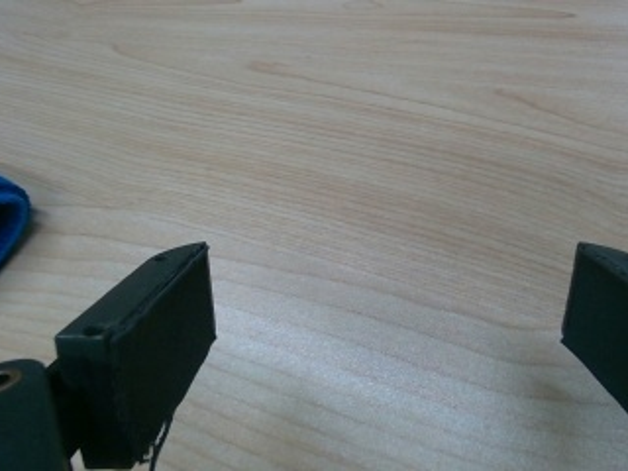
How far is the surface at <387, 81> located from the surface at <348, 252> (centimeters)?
About 8.7 centimeters.
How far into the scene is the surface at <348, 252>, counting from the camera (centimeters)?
About 14.4 centimeters.
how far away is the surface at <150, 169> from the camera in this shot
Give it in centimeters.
About 18.7 centimeters.
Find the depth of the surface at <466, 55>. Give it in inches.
About 7.2 inches.
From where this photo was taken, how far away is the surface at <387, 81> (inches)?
About 7.3 inches.
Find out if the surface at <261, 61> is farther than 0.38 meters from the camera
No.
